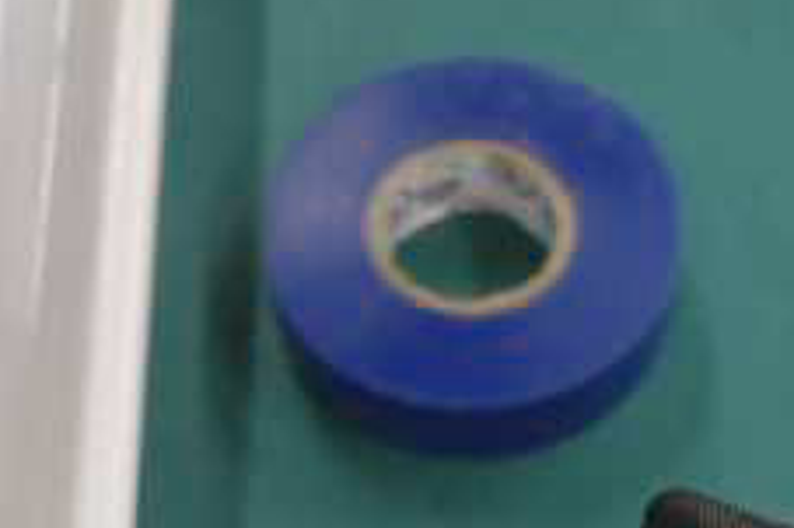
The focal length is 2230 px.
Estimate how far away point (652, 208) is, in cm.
39.6
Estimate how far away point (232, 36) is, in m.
0.45
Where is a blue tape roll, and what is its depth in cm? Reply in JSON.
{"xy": [501, 372], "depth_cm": 38.4}
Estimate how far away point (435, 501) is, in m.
0.39
